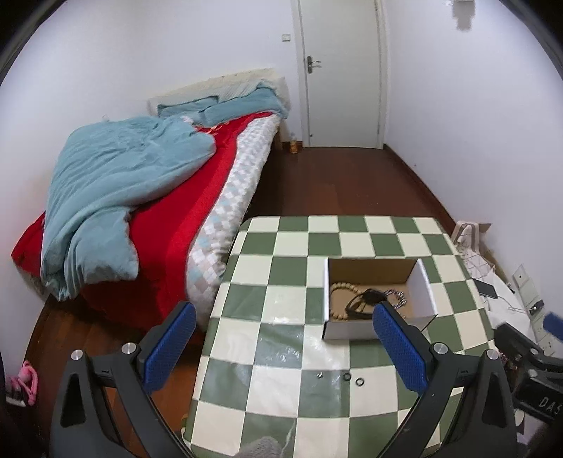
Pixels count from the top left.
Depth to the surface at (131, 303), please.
Around 49.5 centimetres.
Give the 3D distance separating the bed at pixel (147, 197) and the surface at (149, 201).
Around 3.6 centimetres.
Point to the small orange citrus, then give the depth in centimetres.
No small orange citrus visible.
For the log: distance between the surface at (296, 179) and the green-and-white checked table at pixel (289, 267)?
Around 134.5 centimetres.
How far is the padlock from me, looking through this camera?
No padlock in this image.
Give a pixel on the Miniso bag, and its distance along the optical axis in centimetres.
No Miniso bag in view.
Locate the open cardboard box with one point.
(418, 285)
